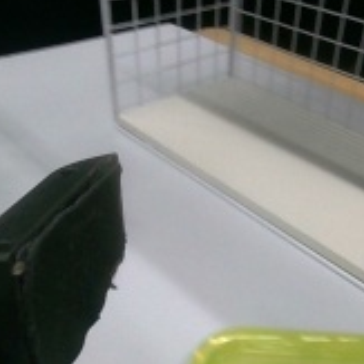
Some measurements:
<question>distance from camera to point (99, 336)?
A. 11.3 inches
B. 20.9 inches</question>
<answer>A</answer>
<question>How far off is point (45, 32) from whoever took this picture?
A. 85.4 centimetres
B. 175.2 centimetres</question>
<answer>A</answer>
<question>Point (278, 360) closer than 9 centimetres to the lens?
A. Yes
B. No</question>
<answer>B</answer>
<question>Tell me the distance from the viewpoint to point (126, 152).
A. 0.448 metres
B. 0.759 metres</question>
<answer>A</answer>
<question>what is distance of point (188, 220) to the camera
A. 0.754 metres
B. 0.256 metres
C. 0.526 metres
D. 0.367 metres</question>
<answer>D</answer>
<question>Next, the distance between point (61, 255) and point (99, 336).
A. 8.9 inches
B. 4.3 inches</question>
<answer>A</answer>
